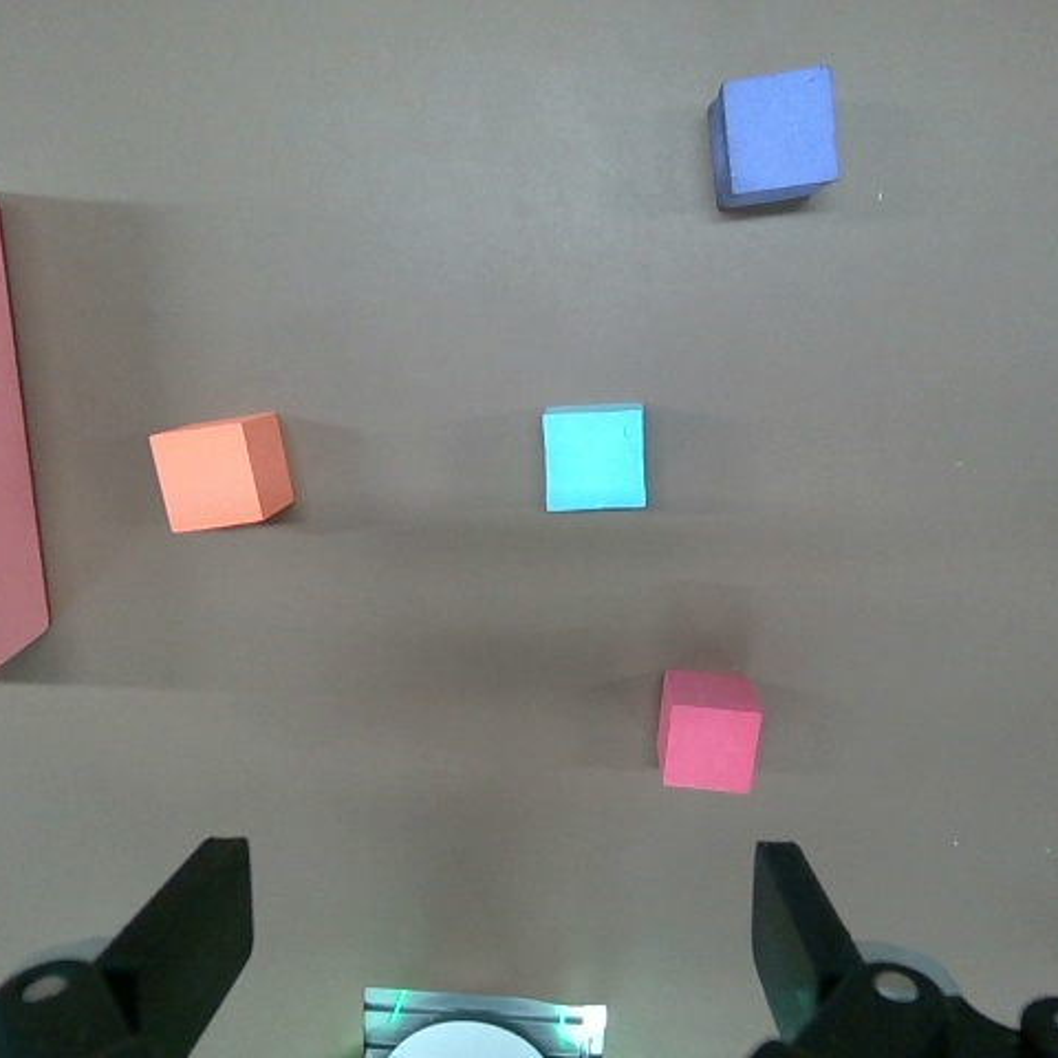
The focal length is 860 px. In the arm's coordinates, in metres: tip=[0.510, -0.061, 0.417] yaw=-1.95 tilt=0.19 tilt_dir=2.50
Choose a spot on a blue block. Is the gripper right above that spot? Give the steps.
Blue block: at (770, 122)
Spot straight below the gripper: (573, 478)
Offset right in the image ≈ 0.110 m
Offset up in the image ≈ 0.196 m
Image right, in the arm's axes = (cos(yaw), sin(yaw)) = (cos(-1.95), sin(-1.95)) = (-0.370, -0.929)
Image up, in the arm's axes = (-sin(yaw), cos(yaw)) = (0.929, -0.370)
Move = offset right × image right + offset up × image up = 0.110 × (-0.370, -0.929) + 0.196 × (0.929, -0.370) = (0.141, -0.175) m
New position = tip + move = (0.510, -0.061) + (0.141, -0.175) = (0.651, -0.236) m
Distance to move = √(0.141² + (-0.175)²) = 0.225 m
Lined up (within 0.02 m)? 0.225 ≥ 0.02, so no
